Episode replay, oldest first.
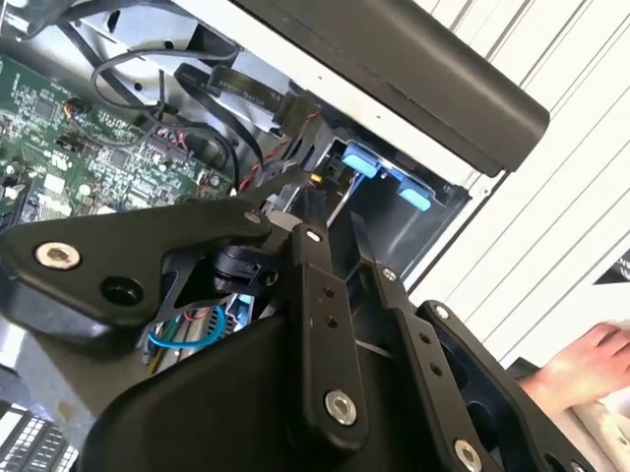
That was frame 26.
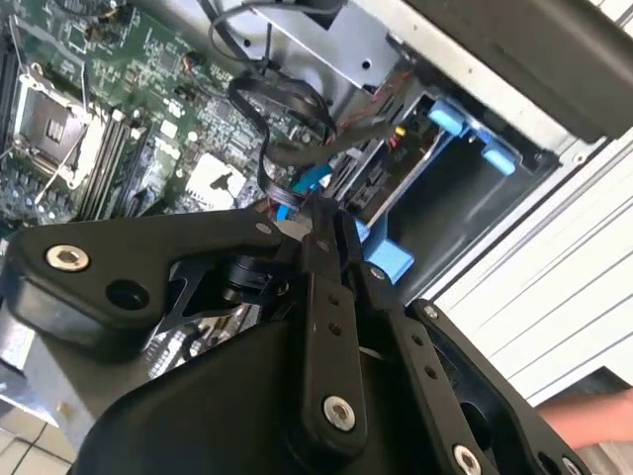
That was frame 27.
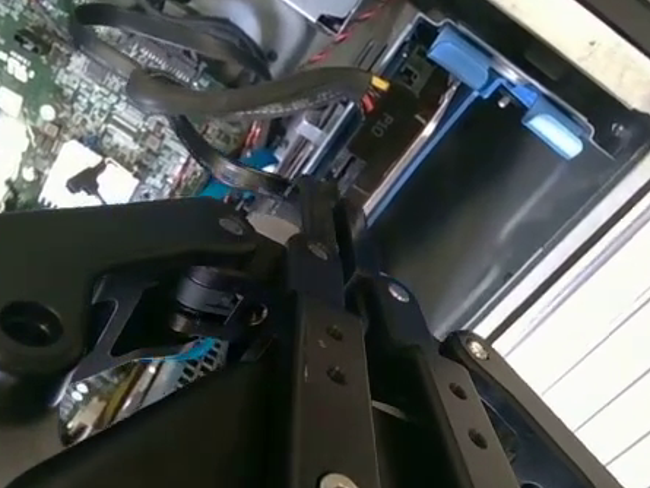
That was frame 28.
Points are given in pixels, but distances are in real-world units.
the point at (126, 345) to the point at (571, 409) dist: 0.365 metres
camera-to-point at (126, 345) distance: 0.101 metres
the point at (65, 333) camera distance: 0.070 metres
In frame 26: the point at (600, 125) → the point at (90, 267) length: 0.405 metres
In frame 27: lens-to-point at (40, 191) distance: 0.410 metres
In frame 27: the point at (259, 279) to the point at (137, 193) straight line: 0.326 metres
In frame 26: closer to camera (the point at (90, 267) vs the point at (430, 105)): the point at (90, 267)
